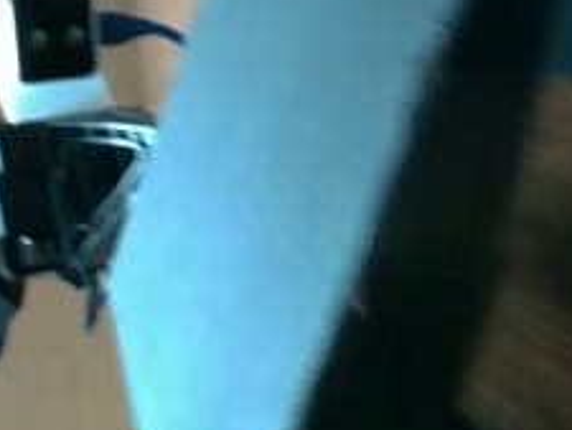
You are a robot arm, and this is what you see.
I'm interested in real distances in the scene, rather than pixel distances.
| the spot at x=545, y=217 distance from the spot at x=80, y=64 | 26.4 cm |
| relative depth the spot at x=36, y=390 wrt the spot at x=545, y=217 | 80.5 cm |
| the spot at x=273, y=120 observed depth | 17.3 cm |
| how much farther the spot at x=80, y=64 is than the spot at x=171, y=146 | 11.1 cm |
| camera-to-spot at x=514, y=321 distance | 18.2 cm |
